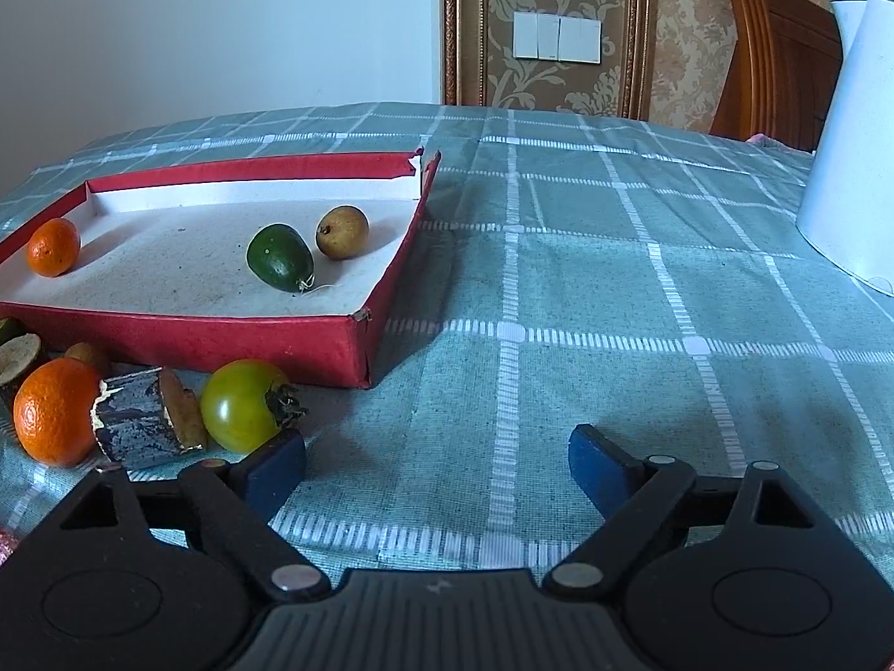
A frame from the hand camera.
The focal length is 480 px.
**Question:** The green tomato @ (x=248, y=402) would end up on which side, left or right, if the picture were turned through 180°?
**Answer:** Right.

**Question:** Sorting the image centre and the green tomato @ (x=248, y=402) by x ascending, which comes first, the centre or the object?
**Answer:** The object.

**Question:** Treating the picture as a map oriented with north at the top, which is further south: the green tomato @ (x=248, y=402) or the small brown fruit @ (x=340, y=237)?
**Answer:** The green tomato.

**Question:** In an upside-down mirrored copy of this picture, flipped only top to bottom, which half holds the part of the red box @ (x=156, y=275): left or right?
**Answer:** Left.

